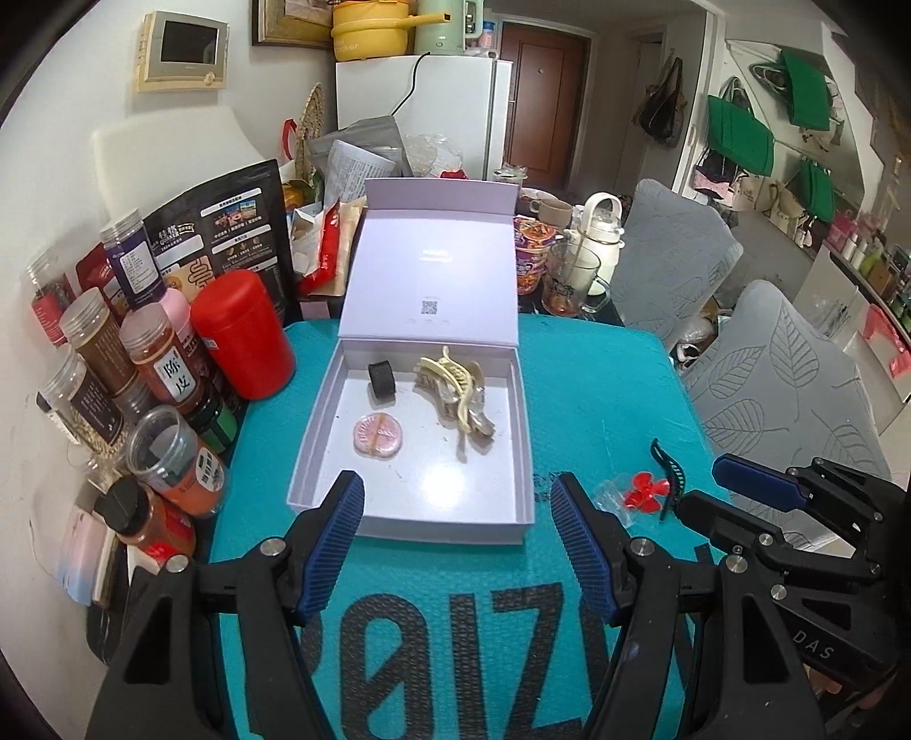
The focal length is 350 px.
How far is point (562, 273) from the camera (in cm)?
51.0
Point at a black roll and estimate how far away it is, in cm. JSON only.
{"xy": [382, 381], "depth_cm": 40.2}
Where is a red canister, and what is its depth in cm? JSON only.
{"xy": [242, 333], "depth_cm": 34.7}
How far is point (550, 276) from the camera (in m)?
0.531
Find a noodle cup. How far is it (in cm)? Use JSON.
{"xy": [532, 256], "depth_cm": 54.0}
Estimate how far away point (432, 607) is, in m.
0.274
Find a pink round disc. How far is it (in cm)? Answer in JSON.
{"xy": [378, 435], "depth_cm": 38.0}
